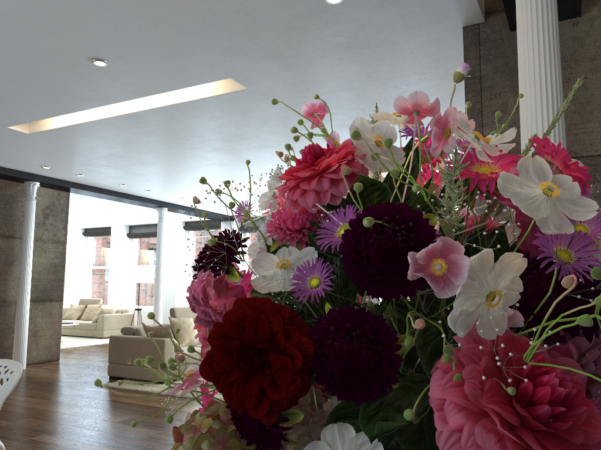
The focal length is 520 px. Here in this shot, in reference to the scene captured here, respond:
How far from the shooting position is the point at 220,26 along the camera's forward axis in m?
3.49

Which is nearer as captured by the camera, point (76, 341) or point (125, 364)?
point (125, 364)

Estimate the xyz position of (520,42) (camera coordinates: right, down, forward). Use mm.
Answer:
(894, -744, 2118)

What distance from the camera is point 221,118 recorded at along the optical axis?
5.39m

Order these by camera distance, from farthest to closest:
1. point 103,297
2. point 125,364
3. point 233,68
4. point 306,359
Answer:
point 103,297, point 125,364, point 233,68, point 306,359

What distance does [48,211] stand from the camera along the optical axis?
8758 mm

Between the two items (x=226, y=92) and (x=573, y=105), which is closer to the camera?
(x=573, y=105)

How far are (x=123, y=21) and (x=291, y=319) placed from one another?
3.53m

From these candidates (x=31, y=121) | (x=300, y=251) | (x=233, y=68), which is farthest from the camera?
(x=31, y=121)

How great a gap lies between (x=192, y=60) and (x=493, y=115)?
2250 mm

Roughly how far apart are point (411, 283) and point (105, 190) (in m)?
9.64

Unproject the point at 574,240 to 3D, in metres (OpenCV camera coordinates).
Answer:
(0.20, 0.01, 0.38)

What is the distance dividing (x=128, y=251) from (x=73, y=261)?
1953mm

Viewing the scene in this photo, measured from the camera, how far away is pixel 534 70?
2.05 metres

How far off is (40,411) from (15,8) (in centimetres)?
388

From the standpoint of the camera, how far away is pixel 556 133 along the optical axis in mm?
2001

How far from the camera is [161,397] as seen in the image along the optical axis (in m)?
5.95

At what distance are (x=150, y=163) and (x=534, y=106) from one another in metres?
6.17

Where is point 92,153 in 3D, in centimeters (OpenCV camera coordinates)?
(-273, -94, 682)

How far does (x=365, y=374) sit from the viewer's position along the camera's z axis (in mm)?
379

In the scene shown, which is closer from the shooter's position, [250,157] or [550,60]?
[550,60]

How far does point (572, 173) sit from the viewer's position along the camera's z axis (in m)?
0.51

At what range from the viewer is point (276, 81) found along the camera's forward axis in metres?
4.42
